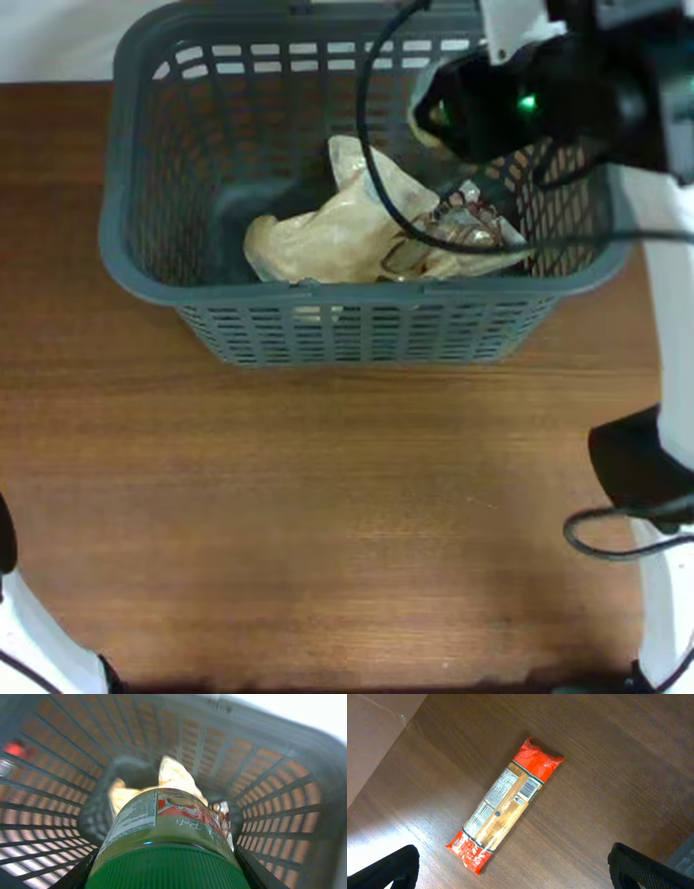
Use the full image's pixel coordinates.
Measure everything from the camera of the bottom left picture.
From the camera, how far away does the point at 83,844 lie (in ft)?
1.245

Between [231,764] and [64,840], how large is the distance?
348 millimetres

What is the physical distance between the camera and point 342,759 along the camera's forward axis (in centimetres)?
17.4

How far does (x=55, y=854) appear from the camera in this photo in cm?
30.1

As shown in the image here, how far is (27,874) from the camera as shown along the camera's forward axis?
23.3 cm

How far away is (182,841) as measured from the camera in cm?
6.6

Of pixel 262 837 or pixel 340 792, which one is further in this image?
pixel 262 837

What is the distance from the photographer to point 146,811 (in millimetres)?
84

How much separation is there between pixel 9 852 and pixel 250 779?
1.240ft

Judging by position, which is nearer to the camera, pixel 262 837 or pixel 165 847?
pixel 165 847

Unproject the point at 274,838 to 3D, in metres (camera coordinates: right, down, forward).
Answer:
(0.153, 0.071, 0.261)

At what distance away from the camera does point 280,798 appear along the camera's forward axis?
0.863ft

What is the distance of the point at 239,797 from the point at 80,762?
344mm

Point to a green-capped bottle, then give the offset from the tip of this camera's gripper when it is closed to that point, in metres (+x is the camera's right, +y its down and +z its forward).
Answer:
(162, 824), offset (-0.004, -0.021, -0.022)

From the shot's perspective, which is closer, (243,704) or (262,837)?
(243,704)

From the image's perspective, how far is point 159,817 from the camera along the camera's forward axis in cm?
7.8

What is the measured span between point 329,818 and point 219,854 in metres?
0.194

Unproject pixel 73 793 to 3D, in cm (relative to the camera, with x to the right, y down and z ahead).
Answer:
(-21.8, 0.6, 38.9)
